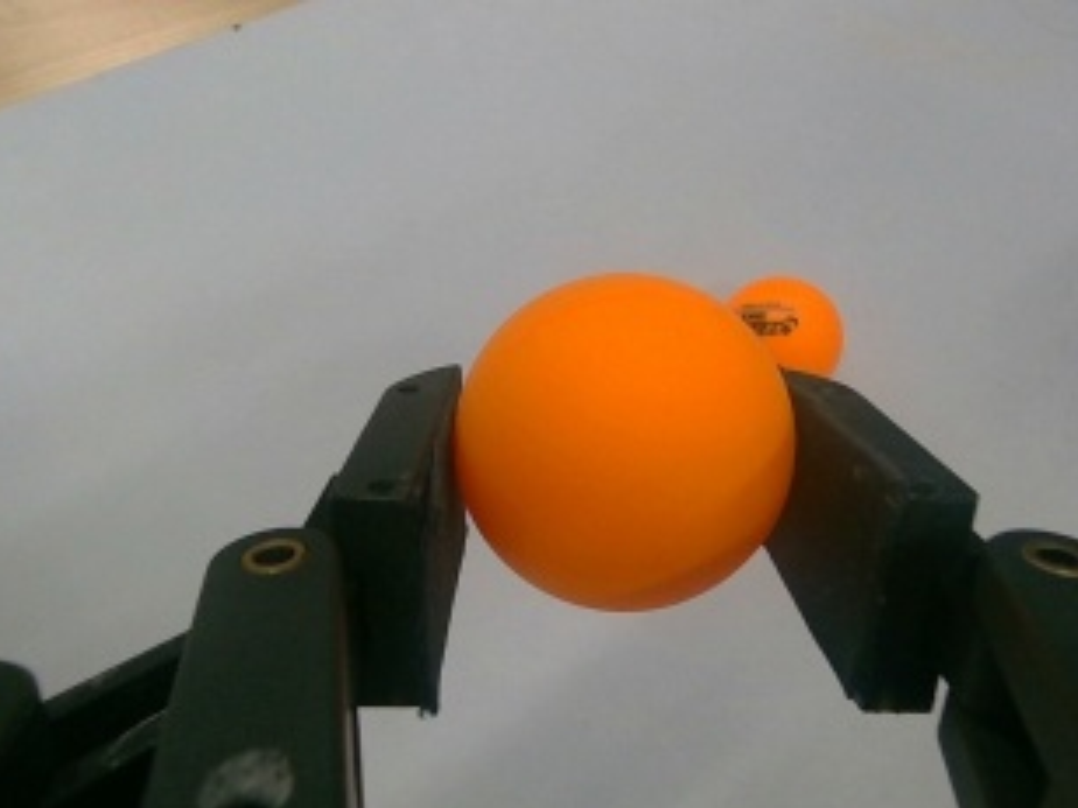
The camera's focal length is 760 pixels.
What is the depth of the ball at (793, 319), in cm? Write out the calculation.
Real size ≈ 3.4 cm
Endpoints: (762, 281), (833, 368)
Size in pixels = √((833 − 762)² + (368 − 281)²) = 112 px
Distance = focal length × real size ÷ size in pixels = 760 × 3.4 ÷ 112 = 23.1 cm
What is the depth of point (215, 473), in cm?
22.0
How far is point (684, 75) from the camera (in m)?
0.339
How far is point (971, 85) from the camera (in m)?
0.362
